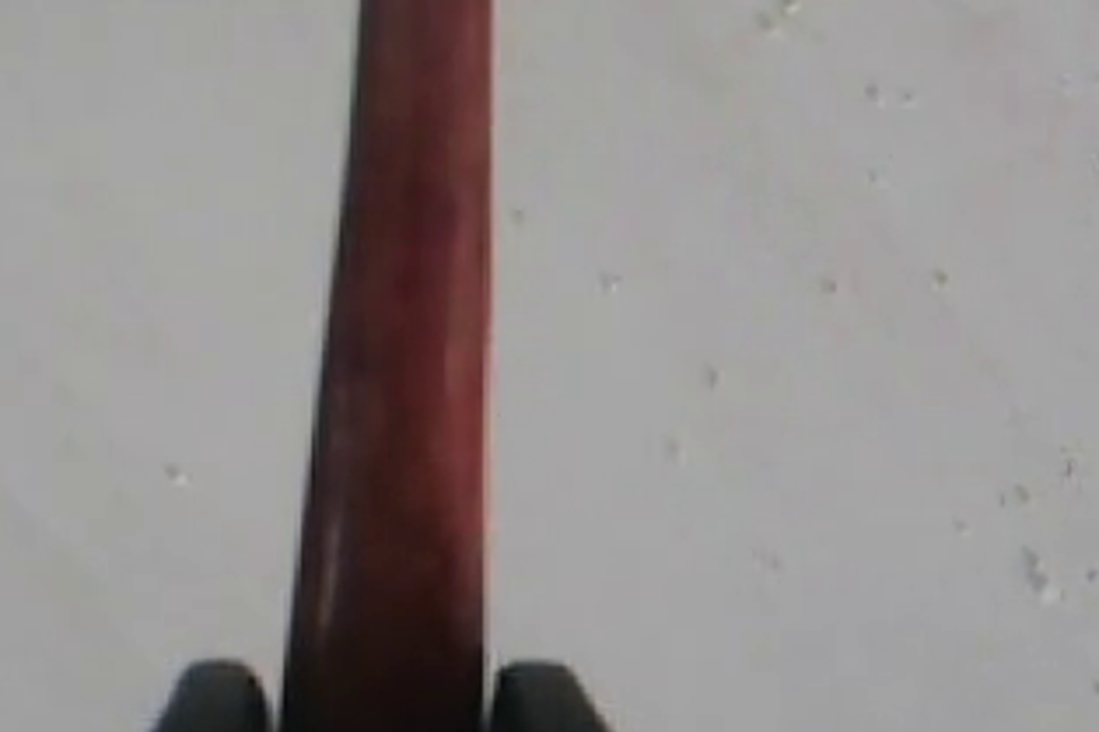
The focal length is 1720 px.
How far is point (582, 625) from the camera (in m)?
0.275
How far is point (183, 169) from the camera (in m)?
0.259
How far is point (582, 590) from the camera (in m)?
0.273
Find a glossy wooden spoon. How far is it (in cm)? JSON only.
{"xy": [383, 649], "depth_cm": 10.5}
